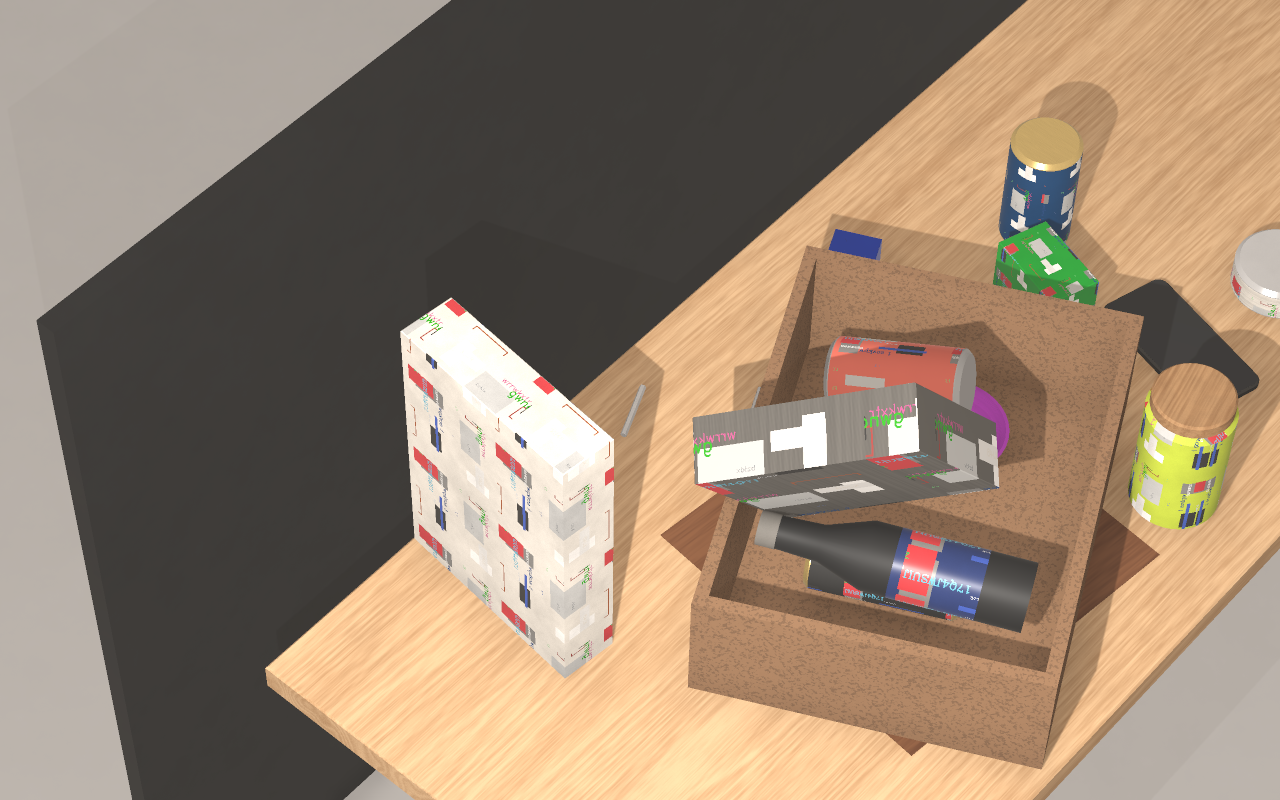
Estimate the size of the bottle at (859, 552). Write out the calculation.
True size ~ 23.0 cm
Edges: (758, 526), (1029, 597)
Apparent size = sqrt((1029 - 758)**2 + (597 - 526)**2) = 280 px
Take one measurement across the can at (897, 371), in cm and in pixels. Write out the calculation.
True size ~ 13.0 cm
Edges: (825, 364), (975, 379)
Apparent size = sqrt((975 - 825)**2 + (379 - 364)**2) = 151 px
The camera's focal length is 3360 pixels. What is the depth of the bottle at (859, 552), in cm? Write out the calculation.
Depth = focal length * true size / apparent size = 3360 * 23.0 / 280 = 276.0 cm
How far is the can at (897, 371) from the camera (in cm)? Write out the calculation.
Depth = focal length * true size / apparent size = 3360 * 13.0 / 151 = 289.3 cm
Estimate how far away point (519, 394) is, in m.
2.636
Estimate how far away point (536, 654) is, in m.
2.820
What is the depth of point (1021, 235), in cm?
303.3
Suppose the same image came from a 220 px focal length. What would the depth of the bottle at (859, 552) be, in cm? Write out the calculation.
Depth = focal length * true size / apparent size = 220 * 23.0 / 280 = 18.1 cm
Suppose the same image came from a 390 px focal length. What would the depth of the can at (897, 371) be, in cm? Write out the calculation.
Depth = focal length * true size / apparent size = 390 * 13.0 / 151 = 33.6 cm
